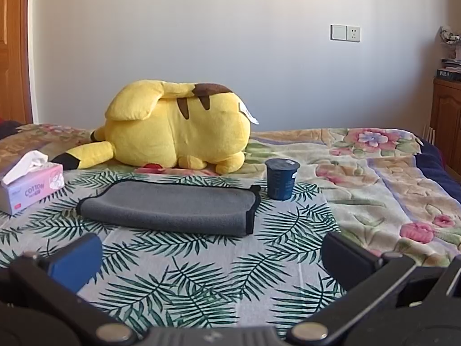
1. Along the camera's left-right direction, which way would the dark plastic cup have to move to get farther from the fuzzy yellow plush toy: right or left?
right
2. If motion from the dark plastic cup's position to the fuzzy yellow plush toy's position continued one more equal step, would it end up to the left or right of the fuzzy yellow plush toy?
left
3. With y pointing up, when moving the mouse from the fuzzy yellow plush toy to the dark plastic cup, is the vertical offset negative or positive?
negative
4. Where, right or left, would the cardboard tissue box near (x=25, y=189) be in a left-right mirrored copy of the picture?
right
